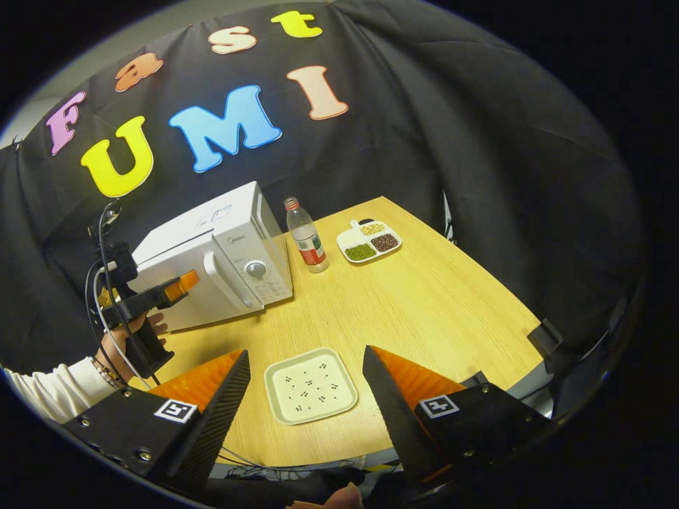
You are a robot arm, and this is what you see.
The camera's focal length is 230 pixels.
Under 0.5 metres from the camera, the pale square tray located at 311,386?
Answer:
yes
Estimate the distance from the camera to point 382,230. Give it in metres.
Answer:
0.639 metres
Tell me the distance from the viewpoint to point 115,230. Give it in metres.
Answer:
0.544 metres
Looking at this photo, what's the depth of the control knob located at 255,268 (metres)?
Answer:
0.432 metres
